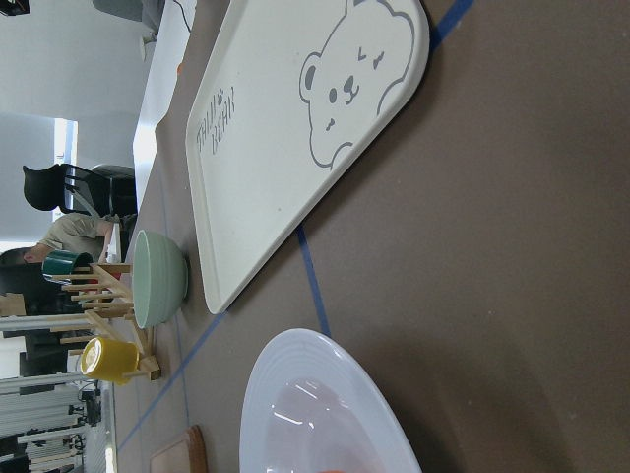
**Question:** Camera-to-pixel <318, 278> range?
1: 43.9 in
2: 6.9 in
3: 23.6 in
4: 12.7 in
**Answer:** 4

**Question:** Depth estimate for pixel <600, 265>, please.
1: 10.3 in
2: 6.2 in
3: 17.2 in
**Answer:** 2

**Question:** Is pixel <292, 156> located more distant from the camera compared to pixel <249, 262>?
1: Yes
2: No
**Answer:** 2

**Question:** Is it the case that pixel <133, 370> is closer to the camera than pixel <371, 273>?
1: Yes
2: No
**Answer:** 2

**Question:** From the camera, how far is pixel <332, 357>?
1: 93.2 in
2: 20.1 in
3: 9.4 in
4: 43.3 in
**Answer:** 3

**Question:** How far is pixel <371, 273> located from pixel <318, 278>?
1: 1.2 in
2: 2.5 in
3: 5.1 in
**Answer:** 2

